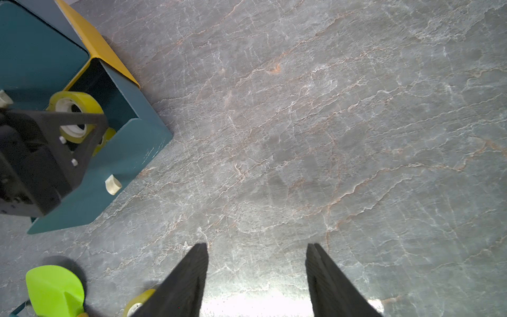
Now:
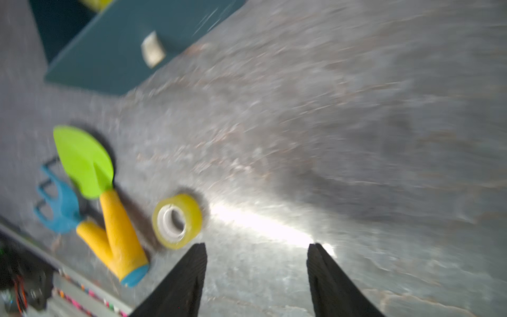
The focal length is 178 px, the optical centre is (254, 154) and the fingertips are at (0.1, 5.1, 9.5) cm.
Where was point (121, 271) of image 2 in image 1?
out of view
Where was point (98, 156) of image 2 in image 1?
[68, 284]
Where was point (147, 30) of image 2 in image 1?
[107, 175]
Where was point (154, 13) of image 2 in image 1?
[112, 162]
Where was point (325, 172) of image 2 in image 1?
[245, 228]
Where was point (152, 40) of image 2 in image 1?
[111, 179]
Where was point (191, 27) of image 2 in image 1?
[139, 161]
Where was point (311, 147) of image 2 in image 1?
[232, 214]
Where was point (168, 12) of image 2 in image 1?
[121, 160]
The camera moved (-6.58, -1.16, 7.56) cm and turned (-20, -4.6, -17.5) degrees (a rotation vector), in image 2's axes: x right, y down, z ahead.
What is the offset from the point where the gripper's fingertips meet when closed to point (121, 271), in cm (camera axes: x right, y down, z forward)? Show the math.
Same point in image 1: out of view, so can't triangulate
Depth by eye ≈ 17.5 cm
Right of the camera ≈ -13.1 cm
Down from the camera ≈ 10.7 cm
From the fingertips = (right, down, depth) − fingertips = (-13.1, 10.7, 17.5) − (0.1, 5.1, 9.5) = (-13.2, 5.6, 8.0) cm
Between the fingers? no
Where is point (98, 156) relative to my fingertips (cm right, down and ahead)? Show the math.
Same point in image 1: (68, 284)
Lens distortion: small
Corrected for the turn = (68, 284) rotated by (20, 4.6, 17.5) degrees = (98, 155)
Disparity in y = 155 − 156 = -1 px, too small to triangulate
Depth by eye ≈ 22.2 cm
Right of the camera ≈ -19.6 cm
Down from the camera ≈ 0.2 cm
From the fingertips = (right, down, depth) − fingertips = (-19.6, 0.2, 22.2) − (0.1, 5.1, 9.5) = (-19.7, -4.9, 12.7) cm
Between the fingers? no
